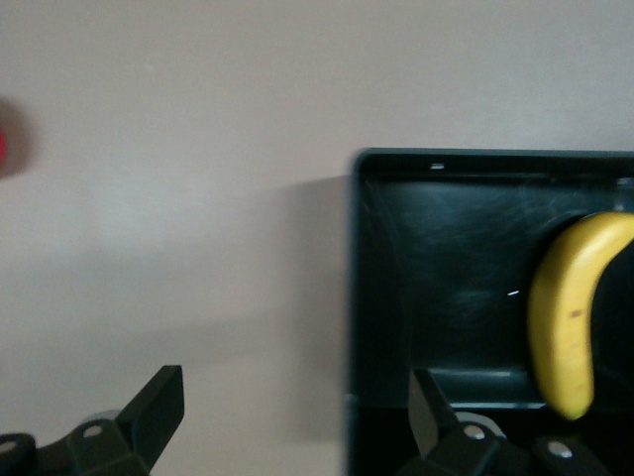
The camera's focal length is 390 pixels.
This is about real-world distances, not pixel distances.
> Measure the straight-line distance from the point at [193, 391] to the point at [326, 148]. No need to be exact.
26 cm
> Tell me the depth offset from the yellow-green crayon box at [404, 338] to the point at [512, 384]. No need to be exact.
I can't find the yellow-green crayon box in this picture.
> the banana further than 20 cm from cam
yes
